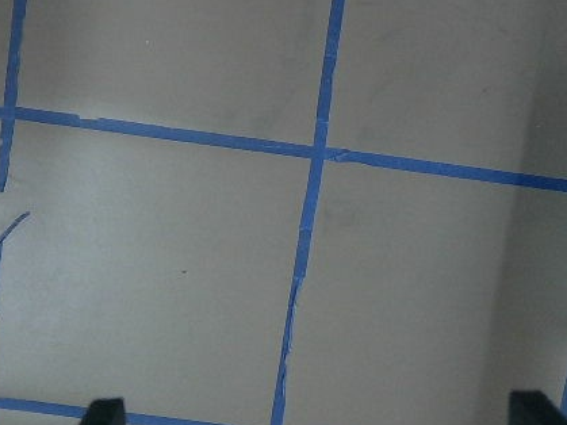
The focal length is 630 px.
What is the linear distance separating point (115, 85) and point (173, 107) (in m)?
0.048

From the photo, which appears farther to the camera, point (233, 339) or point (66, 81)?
point (233, 339)

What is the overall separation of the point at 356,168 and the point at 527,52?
162 millimetres

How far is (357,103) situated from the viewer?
1.630ft

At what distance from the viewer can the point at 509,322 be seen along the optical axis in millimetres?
531

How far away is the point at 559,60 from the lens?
49.8 cm

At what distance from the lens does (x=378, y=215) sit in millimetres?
512

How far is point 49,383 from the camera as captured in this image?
525 millimetres

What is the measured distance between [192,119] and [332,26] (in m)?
0.132

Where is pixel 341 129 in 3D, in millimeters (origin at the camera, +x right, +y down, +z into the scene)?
(46, -66, 500)

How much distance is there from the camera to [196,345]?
524 millimetres

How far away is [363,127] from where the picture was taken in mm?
500

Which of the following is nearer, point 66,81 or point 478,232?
point 66,81

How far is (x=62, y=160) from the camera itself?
49.6 cm

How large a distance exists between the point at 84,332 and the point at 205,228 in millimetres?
132

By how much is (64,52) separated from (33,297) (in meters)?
0.200

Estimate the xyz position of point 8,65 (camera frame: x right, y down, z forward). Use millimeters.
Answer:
(-215, -115, 482)

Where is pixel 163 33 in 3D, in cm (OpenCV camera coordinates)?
(-9.4, -14.0, 48.3)

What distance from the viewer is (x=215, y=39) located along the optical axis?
0.485m

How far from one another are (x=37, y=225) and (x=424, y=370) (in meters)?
0.339

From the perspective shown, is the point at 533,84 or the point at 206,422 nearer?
the point at 533,84
